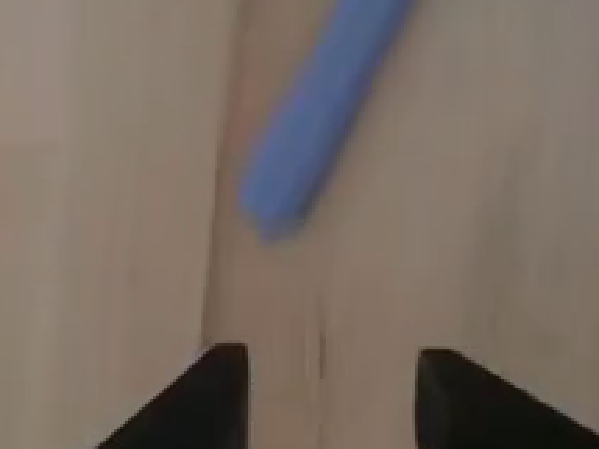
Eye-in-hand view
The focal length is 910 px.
[INFO] range the spot at pixel (104,244) to the spot at pixel (101,129) (centimetres): 3.1
[INFO] estimated depth of the spot at pixel (104,244) (centimetres): 24.0
[INFO] the spot at pixel (580,82) depth from viewpoint (centimetres): 22.1
[INFO] straight-line distance the spot at pixel (580,82) to the spot at pixel (84,411) (centimetres): 15.2
[INFO] camera range to the spot at pixel (277,154) (centimetres): 22.8
[INFO] range to the spot at pixel (213,165) (centimetres): 23.6
[INFO] the spot at pixel (213,165) / the spot at pixel (500,191) distance (centimetres): 7.3
